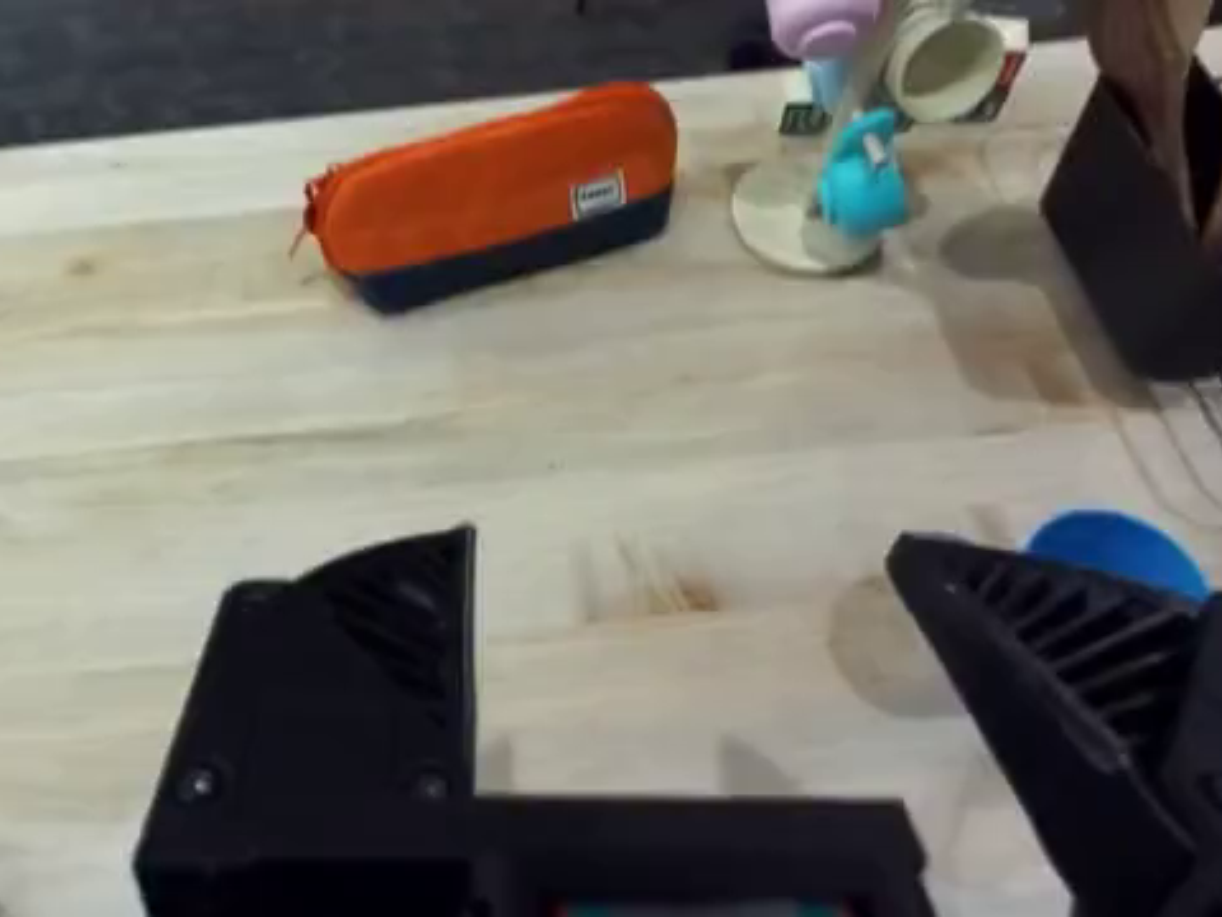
What is the depth value of the orange pouch?
A: 561 millimeters
B: 233 millimeters
C: 361 millimeters
A
Next: overall length of the orange pouch.
A: 229 millimeters
B: 358 millimeters
A
200 millimeters of clearance, enough for the orange pouch?
A: No
B: Yes
B
